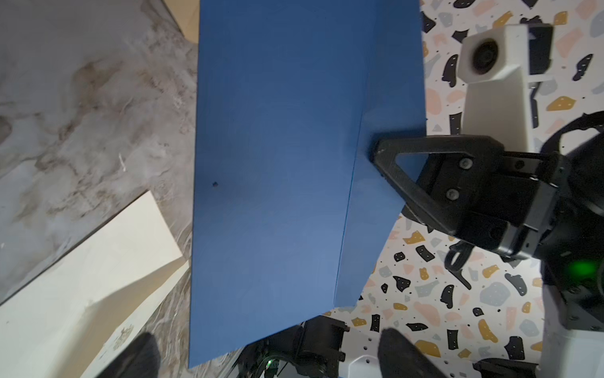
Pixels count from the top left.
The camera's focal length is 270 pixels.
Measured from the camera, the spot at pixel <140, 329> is 0.264 metres away.
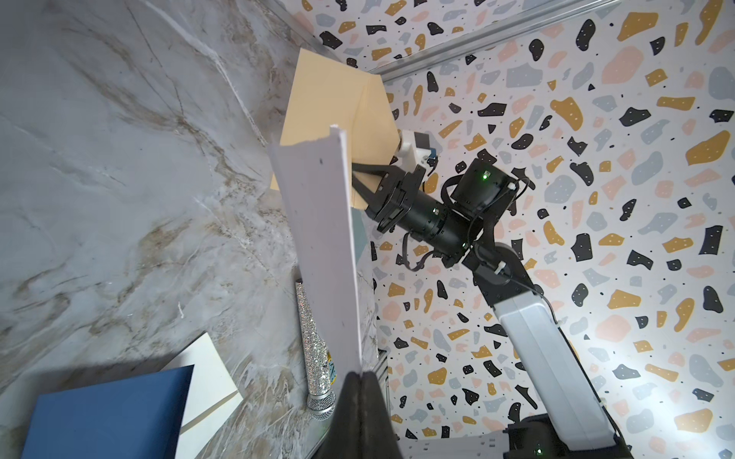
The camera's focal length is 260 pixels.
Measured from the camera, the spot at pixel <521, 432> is 0.366 metres away.
